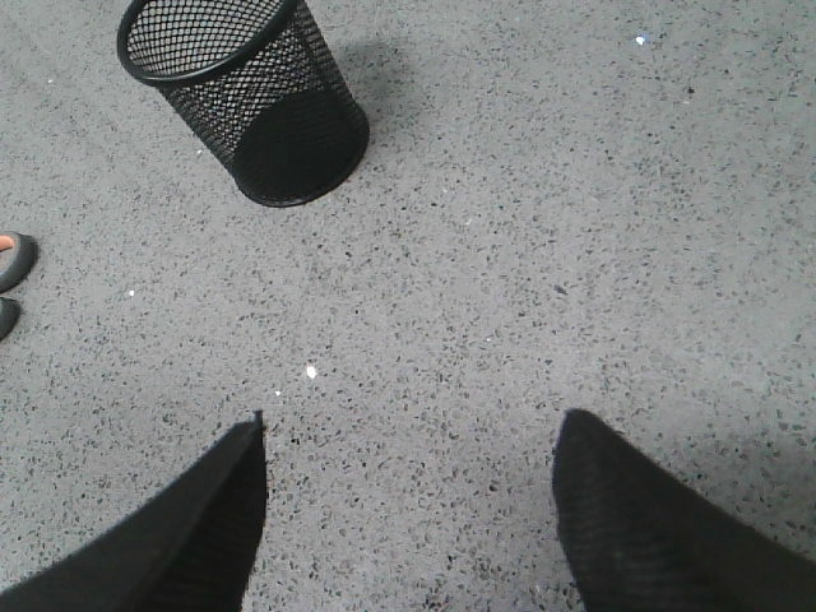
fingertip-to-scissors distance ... 0.352 m
